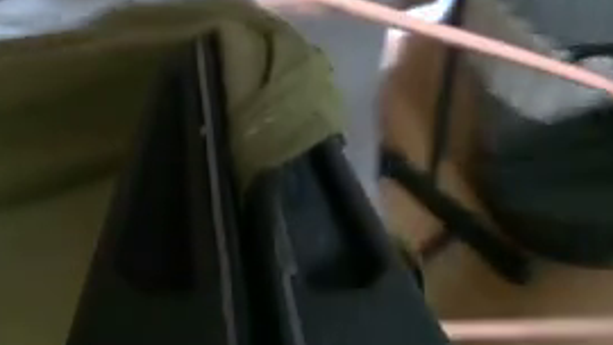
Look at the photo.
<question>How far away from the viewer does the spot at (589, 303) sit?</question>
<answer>That's 50.1 in.</answer>
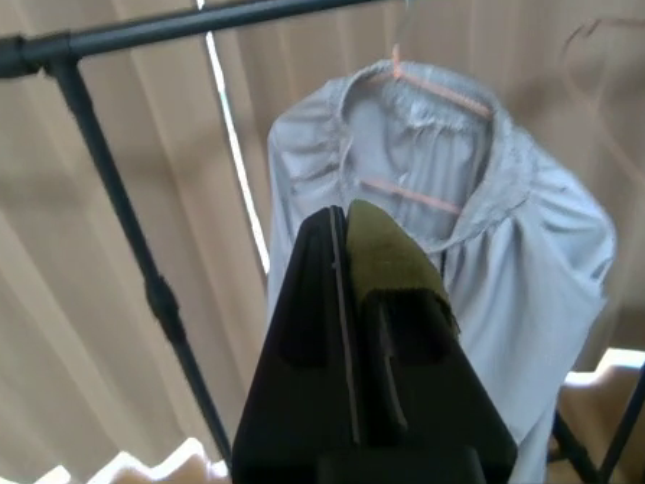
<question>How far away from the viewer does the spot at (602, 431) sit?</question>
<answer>That's 46.1 in.</answer>
